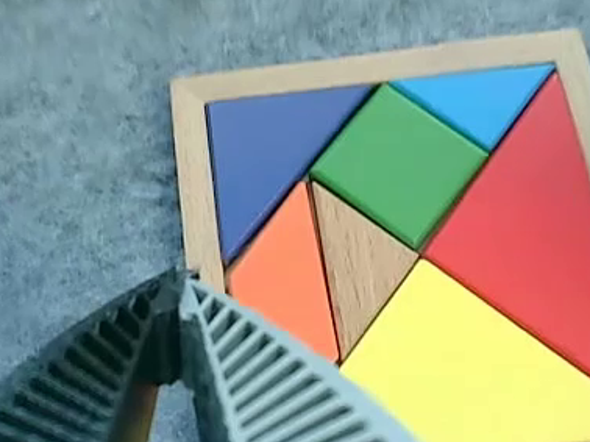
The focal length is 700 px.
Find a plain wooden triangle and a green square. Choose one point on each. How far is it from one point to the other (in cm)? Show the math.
Plain wooden triangle: pixel (367, 263), depth ~ 18.5 cm
Green square: pixel (395, 164), depth ~ 19.3 cm
Offset across the image ~ 2.8 cm
Depth offset = 19.3 - 18.5 = 0.8 cm
Distance = sqrt(offset across the image**2 + depth offset**2) = sqrt(2.8**2 + 0.8**2) = 2.9 cm
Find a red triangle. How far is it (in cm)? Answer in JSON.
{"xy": [523, 239], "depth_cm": 18.5}
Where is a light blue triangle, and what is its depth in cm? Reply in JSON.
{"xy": [483, 102], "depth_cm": 19.8}
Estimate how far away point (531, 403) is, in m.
0.171
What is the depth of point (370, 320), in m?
0.179
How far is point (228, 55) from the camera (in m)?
0.220
